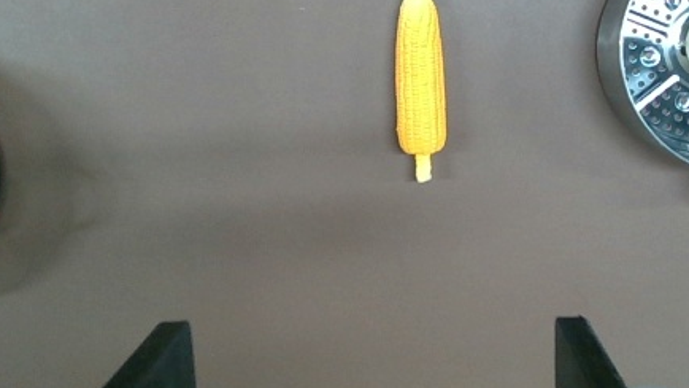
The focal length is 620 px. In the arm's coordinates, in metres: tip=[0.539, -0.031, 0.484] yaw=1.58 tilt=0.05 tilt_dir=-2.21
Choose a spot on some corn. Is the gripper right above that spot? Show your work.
Corn: pixel (421, 126)
Spot straight below the gripper: (417, 126)
Offset right in the image ≈ 0.004 m
Offset up in the image ≈ 0.000 m
Image right, in the arm's axes = (cos(yaw), sin(yaw)) = (cos(1.58), sin(1.58)) = (-0.009, 1.000)
Image up, in the arm's axes = (-sin(yaw), cos(yaw)) = (-1.000, -0.009)
Move = offset right × image right + offset up × image up = 0.004 × (-0.009, 1.000) + 0.000 × (-1.000, -0.009) = (0.000, 0.004) m
Target = tip + move = (0.539, -0.031) + (0.000, 0.004) = (0.539, -0.027) m
Distance to move = √(0.000² + 0.004²) = 0.004 m
Lined up (within 0.02 m)? 0.004 < 0.02, so yes
